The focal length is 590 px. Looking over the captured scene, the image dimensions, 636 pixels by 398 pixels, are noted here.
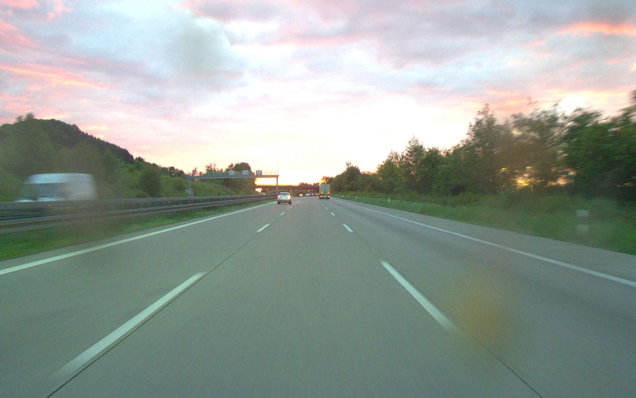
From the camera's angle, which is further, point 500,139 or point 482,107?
point 482,107

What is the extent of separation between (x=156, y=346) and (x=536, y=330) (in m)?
4.18

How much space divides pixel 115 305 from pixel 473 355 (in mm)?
4873

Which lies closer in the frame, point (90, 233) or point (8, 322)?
point (8, 322)

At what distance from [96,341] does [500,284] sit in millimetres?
6592

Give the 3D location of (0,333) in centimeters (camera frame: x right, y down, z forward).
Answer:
(-345, 139, 653)

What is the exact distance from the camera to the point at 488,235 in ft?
71.1

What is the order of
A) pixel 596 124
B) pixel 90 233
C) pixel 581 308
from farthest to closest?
pixel 596 124, pixel 90 233, pixel 581 308

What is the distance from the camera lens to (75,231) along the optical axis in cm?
1962

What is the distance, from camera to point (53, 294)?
9.03 meters

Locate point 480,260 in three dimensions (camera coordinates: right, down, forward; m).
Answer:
(3.80, 1.36, 13.78)

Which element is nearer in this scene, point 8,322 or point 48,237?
point 8,322

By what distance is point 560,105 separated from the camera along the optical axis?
4681 cm

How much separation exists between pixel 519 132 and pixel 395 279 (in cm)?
3885

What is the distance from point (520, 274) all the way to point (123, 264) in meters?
8.10

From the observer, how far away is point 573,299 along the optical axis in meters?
8.78

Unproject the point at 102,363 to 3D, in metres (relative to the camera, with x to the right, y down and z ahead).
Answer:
(-1.94, 1.41, 5.39)

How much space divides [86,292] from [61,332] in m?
2.66

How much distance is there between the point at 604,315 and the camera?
7.52 metres

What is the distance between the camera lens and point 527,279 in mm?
10809

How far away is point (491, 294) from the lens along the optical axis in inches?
360

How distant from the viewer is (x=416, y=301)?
27.9 ft

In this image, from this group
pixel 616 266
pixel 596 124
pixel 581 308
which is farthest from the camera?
pixel 596 124
